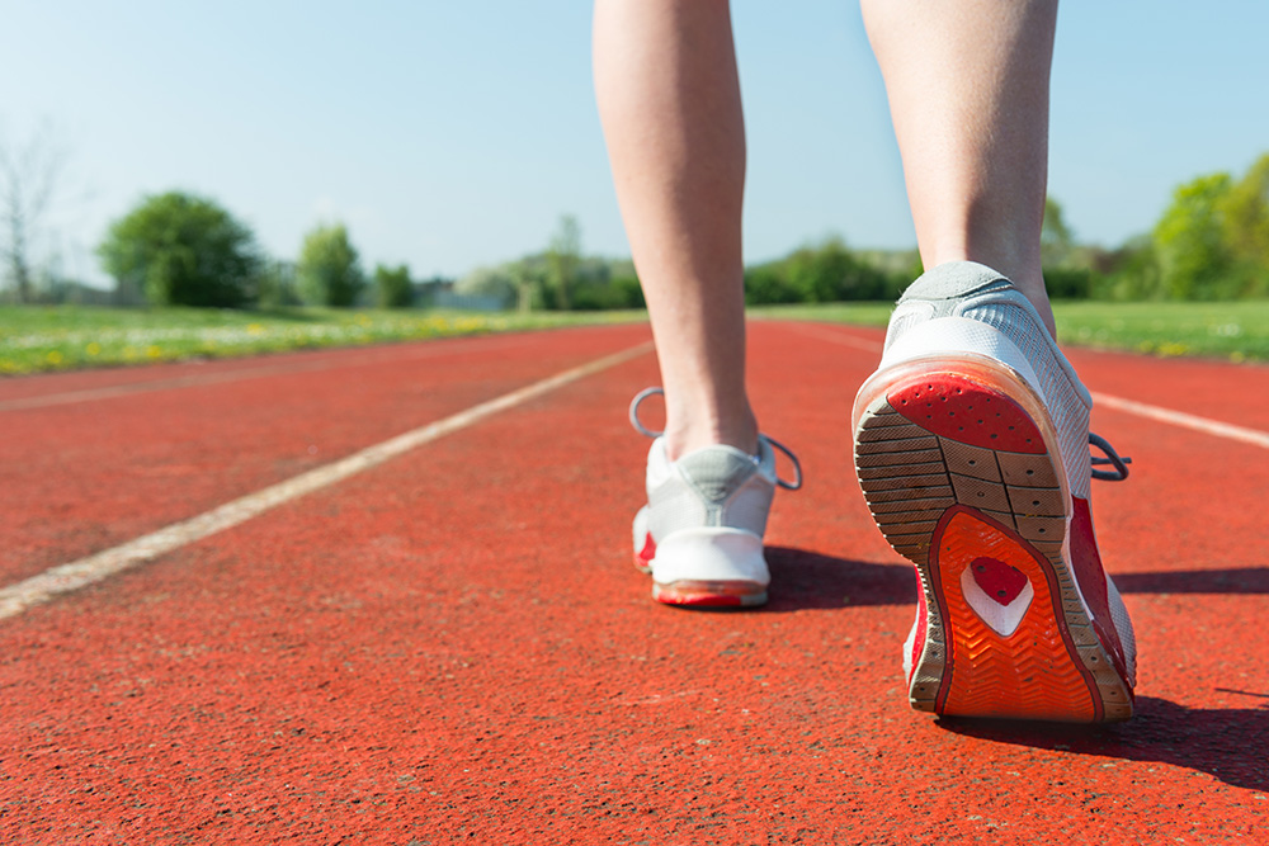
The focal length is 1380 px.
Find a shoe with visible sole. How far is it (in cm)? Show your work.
Pixel: (992, 506)
Endpoints: (939, 266), (1042, 719)
Span in pixels = sqrt((1042 - 939)**2 + (719 - 266)**2) = 465 px
Actual span ~ 18.7 cm
Depth = focal length * actual span / span in pixels = 1380 * 18.7 / 465 = 55.5 cm
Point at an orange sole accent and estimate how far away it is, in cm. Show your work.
Pixel: (1017, 655)
Endpoints: (951, 510), (1045, 718)
Span in pixels = sqrt((1045 - 951)**2 + (718 - 510)**2) = 228 px
Actual span ~ 9.4 cm
Depth = focal length * actual span / span in pixels = 1380 * 9.4 / 228 = 56.9 cm
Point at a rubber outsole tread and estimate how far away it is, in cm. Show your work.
Pixel: (1018, 534)
Endpoints: (911, 379), (1053, 719)
Span in pixels = sqrt((1053 - 911)**2 + (719 - 379)**2) = 368 px
Actual span ~ 14.9 cm
Depth = focal length * actual span / span in pixels = 1380 * 14.9 / 368 = 55.9 cm
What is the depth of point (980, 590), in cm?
56.6
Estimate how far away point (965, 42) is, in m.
0.593
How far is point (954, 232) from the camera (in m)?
0.580
